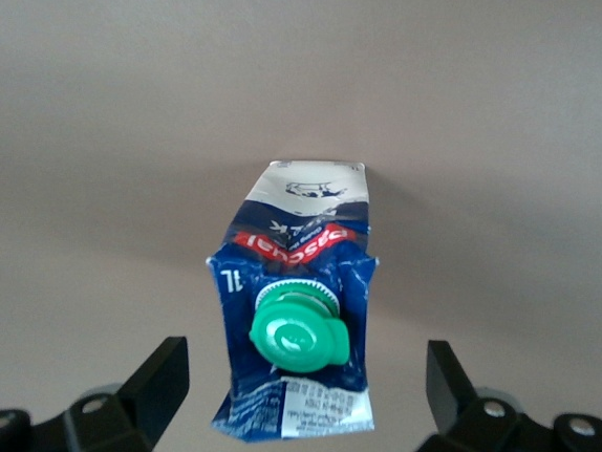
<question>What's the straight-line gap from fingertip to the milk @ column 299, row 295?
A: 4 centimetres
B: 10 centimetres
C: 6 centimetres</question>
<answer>A</answer>
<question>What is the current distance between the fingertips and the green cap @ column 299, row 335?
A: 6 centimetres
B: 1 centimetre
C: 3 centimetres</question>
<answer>C</answer>
